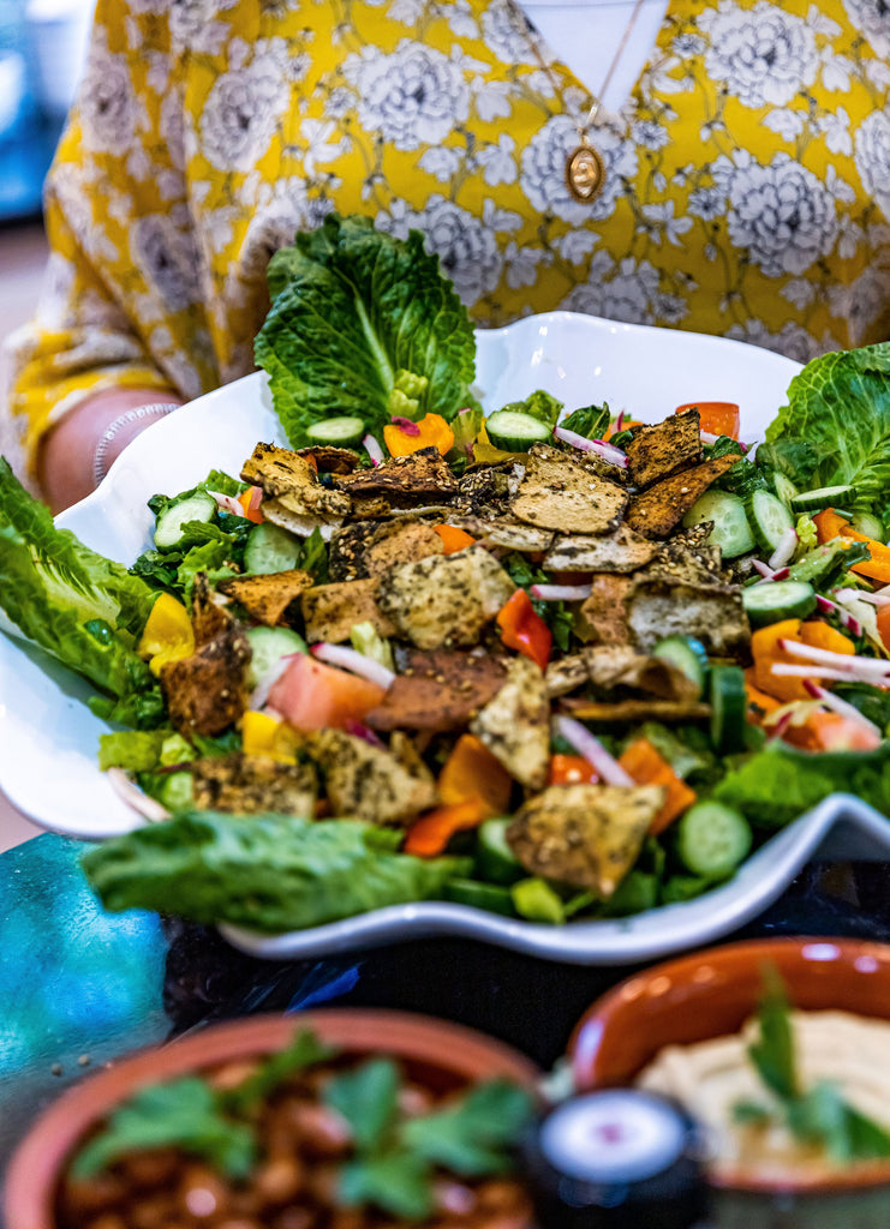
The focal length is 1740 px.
Q: As seen in the photo, which lies farther from the camera: the radish slice near <353, 663> or the toasted pita chip near <584, 832>?
A) the radish slice
B) the toasted pita chip
A: A
Q: Estimate the camera's range to the cucumber slice near <728, 708>.
A) 2190 millimeters
B) 705 millimeters
C) 1501 millimeters
D) 1028 millimeters
A: B
Q: Would you say the spot at pixel <410, 432> or the red bell pepper piece near <525, 628> is farther from the camera?
A) the red bell pepper piece near <525, 628>
B) the spot at pixel <410, 432>
A: B
